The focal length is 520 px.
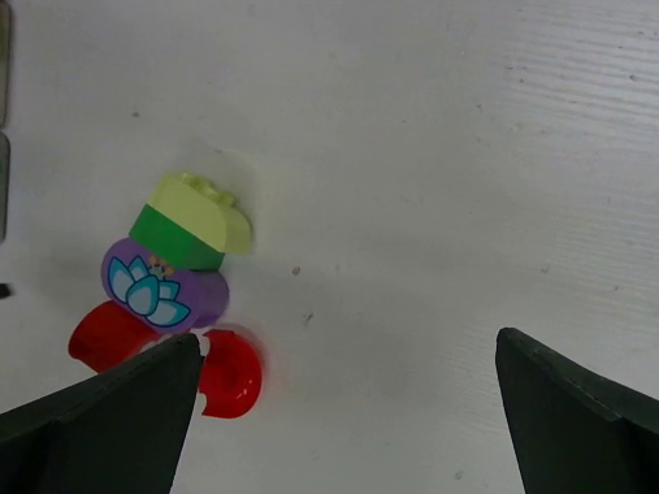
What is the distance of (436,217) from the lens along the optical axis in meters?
0.25

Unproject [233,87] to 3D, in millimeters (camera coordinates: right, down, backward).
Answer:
(-50, -84, -280)

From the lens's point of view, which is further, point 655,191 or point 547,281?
point 547,281

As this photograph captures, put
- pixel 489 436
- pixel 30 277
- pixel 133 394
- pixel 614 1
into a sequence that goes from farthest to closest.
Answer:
1. pixel 30 277
2. pixel 489 436
3. pixel 614 1
4. pixel 133 394

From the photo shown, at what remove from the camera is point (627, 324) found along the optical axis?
0.23 metres

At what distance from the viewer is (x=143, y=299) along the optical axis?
27.8 cm

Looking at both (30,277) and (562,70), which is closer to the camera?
(562,70)

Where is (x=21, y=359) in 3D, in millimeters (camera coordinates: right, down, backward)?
(-221, 81, -377)

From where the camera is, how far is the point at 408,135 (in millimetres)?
251

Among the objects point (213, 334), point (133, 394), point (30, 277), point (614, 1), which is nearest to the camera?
point (133, 394)

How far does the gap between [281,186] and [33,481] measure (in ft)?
0.70

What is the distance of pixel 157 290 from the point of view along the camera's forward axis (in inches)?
10.87

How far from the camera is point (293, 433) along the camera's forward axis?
305 millimetres

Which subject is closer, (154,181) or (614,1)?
(614,1)

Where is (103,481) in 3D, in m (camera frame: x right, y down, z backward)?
(-0.042, 0.044, -0.096)

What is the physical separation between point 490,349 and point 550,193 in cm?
8.2

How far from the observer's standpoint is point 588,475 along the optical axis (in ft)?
0.27

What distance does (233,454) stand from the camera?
1.065ft

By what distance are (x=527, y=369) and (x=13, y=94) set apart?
1.138 ft

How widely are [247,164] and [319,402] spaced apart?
0.460 feet

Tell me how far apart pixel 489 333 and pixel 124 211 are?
22.5cm

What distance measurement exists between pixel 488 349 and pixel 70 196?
26.7 cm

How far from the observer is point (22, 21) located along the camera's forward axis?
0.32 meters
